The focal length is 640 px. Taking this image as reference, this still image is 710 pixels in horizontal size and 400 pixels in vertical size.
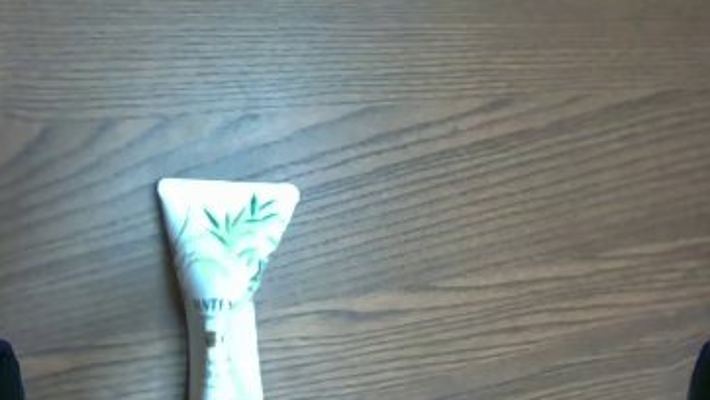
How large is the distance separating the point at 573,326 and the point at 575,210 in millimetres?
83

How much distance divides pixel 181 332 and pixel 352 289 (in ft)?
0.346

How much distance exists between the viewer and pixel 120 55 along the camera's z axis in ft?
1.172

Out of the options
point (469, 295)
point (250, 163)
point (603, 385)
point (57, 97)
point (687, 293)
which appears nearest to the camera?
point (57, 97)

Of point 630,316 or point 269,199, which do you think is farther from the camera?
point 630,316

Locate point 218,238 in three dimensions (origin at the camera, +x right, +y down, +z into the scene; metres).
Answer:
(-0.076, 0.021, 0.355)

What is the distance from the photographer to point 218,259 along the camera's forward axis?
352mm

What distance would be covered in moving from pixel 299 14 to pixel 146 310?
0.201m

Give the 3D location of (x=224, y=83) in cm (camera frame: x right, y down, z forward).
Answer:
(-7.9, -7.0, 37.9)

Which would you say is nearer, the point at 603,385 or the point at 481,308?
the point at 481,308

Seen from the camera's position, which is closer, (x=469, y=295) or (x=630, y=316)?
(x=469, y=295)

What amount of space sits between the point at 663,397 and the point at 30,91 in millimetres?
484

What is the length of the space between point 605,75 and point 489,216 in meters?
0.154

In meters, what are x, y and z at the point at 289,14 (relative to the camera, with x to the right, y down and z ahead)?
(-0.042, -0.118, 0.396)

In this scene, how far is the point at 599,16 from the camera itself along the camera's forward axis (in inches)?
19.28

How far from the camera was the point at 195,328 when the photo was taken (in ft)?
1.156

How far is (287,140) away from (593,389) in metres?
0.284

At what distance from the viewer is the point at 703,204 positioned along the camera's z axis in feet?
1.706

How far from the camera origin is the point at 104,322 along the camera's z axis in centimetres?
34.9

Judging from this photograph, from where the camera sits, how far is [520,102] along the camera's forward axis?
1.502 ft

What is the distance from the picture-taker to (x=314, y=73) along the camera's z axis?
401 millimetres

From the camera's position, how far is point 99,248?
0.349 metres

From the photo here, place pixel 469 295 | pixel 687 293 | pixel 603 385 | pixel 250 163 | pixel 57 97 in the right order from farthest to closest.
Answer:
1. pixel 687 293
2. pixel 603 385
3. pixel 469 295
4. pixel 250 163
5. pixel 57 97
